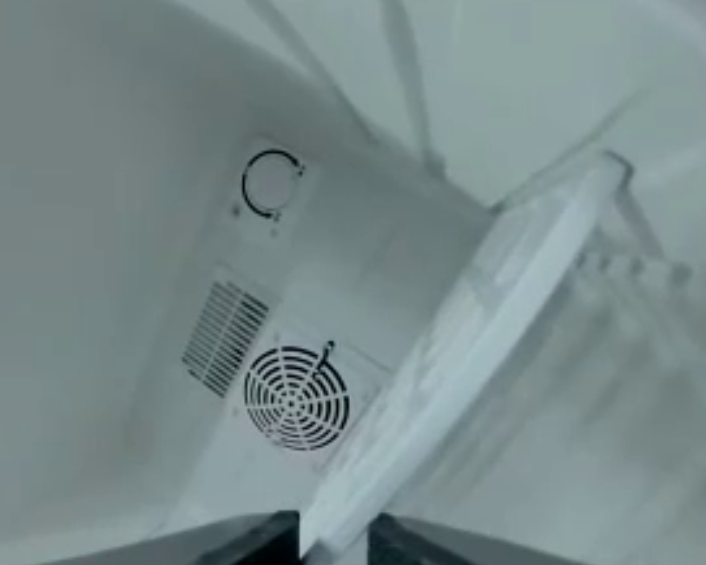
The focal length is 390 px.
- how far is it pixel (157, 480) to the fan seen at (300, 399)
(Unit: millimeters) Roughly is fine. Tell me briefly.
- 178 millimetres
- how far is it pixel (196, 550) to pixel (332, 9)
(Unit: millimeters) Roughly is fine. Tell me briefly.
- 121 millimetres
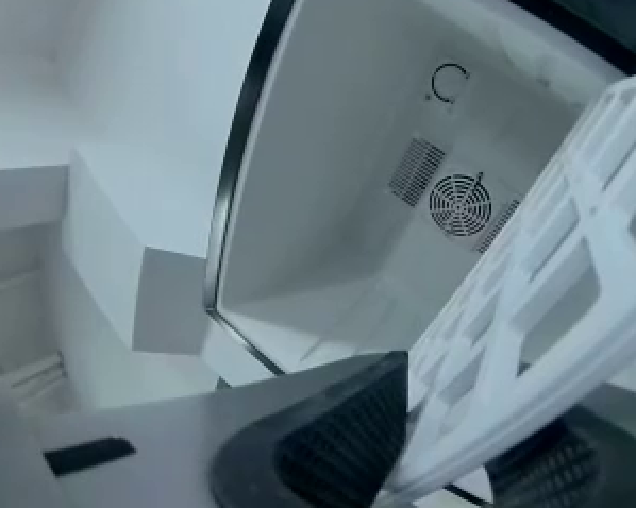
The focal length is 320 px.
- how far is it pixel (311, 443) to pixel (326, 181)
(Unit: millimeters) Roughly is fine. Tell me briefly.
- 309 millimetres
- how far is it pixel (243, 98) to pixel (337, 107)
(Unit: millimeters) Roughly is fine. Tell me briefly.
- 86 millimetres
